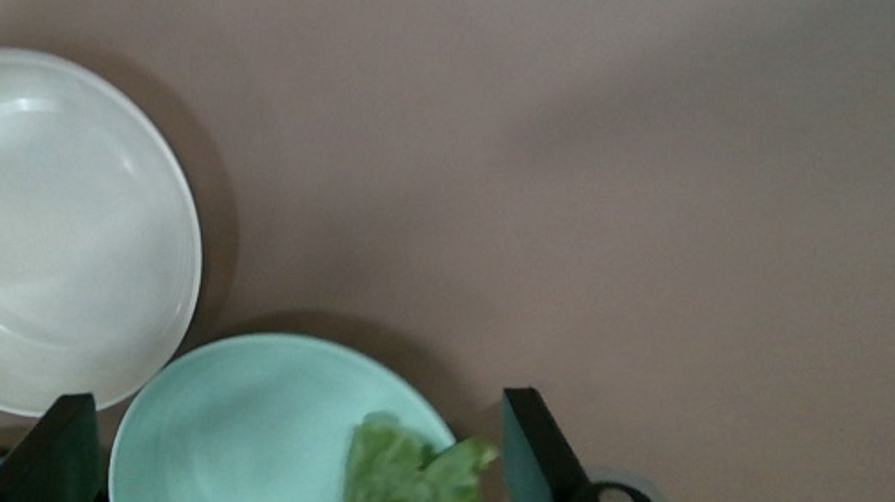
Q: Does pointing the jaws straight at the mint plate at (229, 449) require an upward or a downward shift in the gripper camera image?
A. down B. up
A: A. down
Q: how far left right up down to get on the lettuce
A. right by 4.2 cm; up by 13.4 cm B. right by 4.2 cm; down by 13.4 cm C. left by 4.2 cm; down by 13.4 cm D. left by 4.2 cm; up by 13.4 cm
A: B. right by 4.2 cm; down by 13.4 cm
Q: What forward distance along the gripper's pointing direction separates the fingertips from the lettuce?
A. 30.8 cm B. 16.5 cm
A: B. 16.5 cm
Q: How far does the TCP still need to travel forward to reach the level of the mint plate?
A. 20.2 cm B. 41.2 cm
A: A. 20.2 cm
